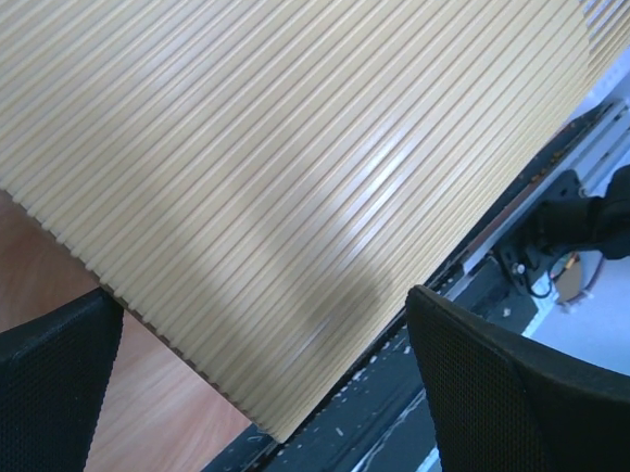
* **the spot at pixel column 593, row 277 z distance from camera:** 65 cm.
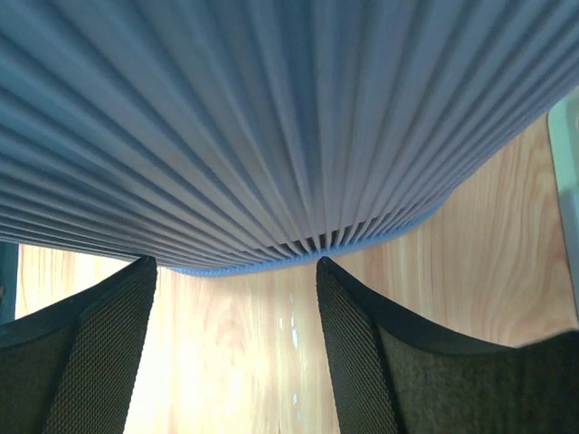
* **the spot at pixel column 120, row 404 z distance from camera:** 11 cm.
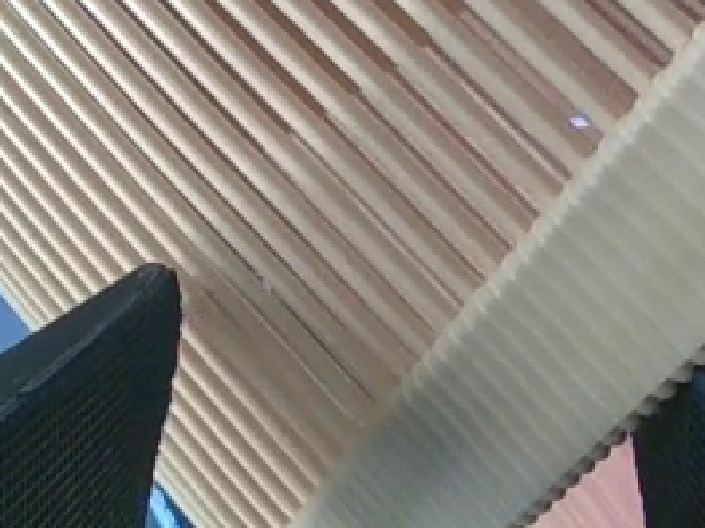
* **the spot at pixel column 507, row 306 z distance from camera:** 11 cm.
